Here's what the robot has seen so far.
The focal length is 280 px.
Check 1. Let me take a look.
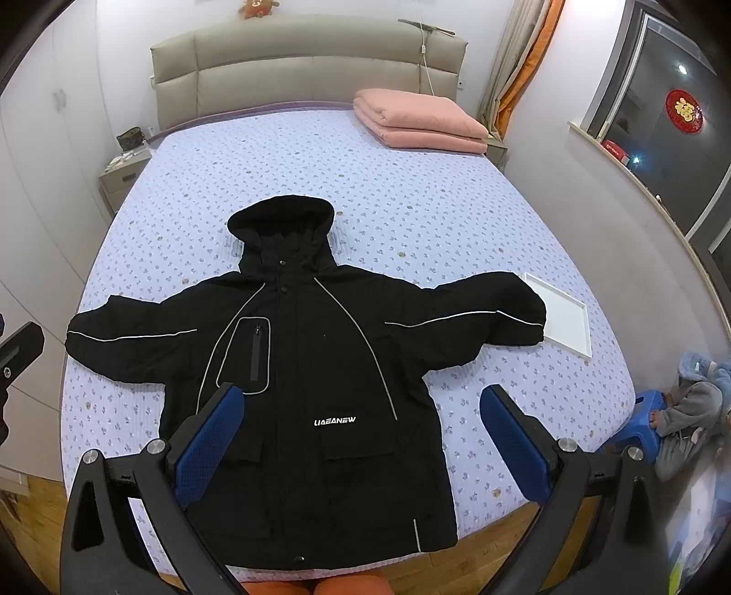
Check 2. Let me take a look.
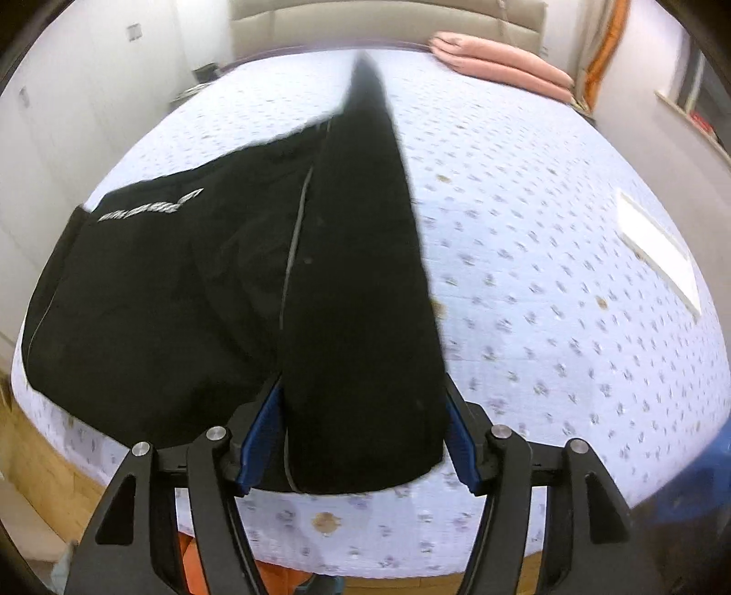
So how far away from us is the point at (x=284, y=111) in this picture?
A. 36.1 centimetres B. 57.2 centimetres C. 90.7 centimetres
B.
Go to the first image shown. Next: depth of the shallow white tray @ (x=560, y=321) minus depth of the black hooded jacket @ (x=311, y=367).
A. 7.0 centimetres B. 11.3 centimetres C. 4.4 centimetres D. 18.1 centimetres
D.
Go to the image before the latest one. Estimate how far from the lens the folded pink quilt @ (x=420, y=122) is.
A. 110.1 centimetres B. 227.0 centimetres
A.
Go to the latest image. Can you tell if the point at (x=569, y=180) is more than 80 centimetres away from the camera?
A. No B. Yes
A.
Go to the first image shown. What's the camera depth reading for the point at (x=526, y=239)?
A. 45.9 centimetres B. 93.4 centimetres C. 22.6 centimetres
B.
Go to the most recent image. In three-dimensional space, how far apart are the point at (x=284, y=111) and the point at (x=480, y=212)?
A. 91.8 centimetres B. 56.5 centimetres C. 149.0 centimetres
B.
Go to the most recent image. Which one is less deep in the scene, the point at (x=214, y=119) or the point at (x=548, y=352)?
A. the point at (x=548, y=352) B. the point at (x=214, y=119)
A.
